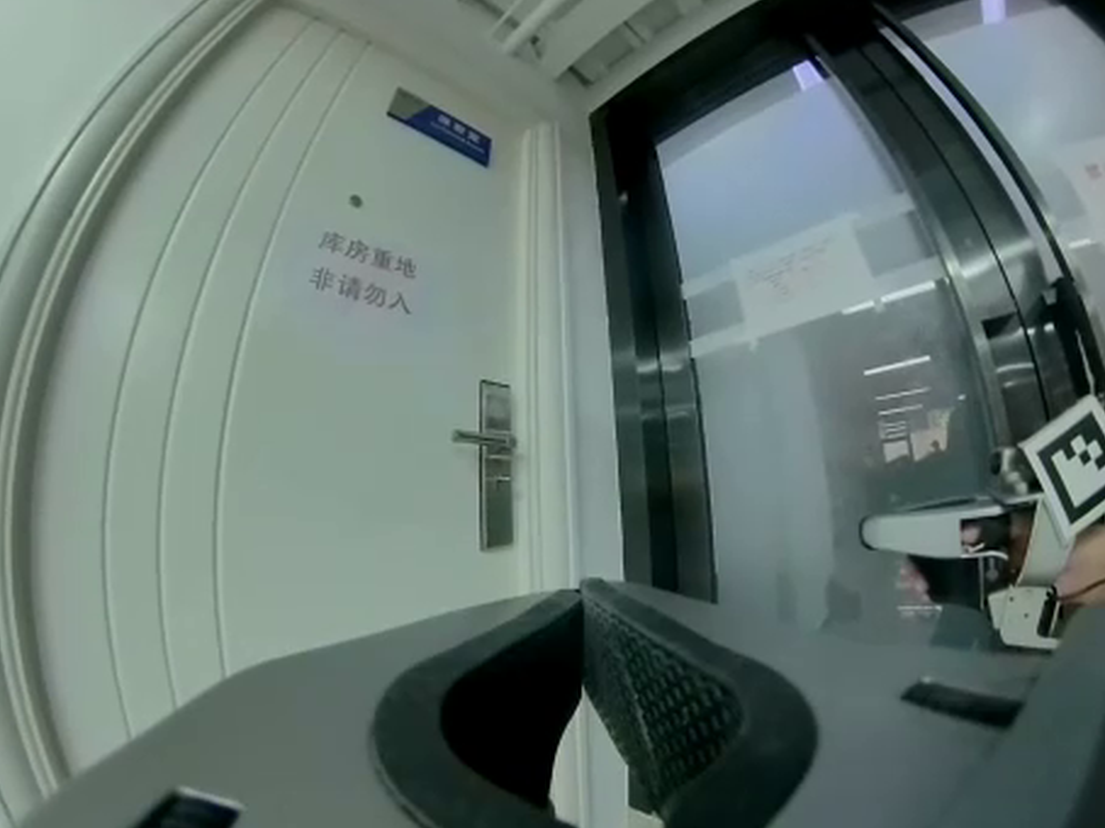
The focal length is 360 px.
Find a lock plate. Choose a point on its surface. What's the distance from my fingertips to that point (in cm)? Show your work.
Where the fingertips would meet: pixel (600, 576), depth ≈ 11.0 cm
Lock plate: pixel (492, 466), depth ≈ 70.6 cm
Ahead = object depth - fingertip depth = 70.6 - 11.0 = 59.6 cm
Right of the fingertips ≈ -17.0 cm
Down from the fingertips ≈ 6.1 cm
Straight-line distance = √(ahead² + right² + down²) = √(59.6² + (-17.0)² + 6.1²) = 62.3 cm
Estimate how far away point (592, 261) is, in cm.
105.1
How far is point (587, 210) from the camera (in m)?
1.096
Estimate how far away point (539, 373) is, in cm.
79.8
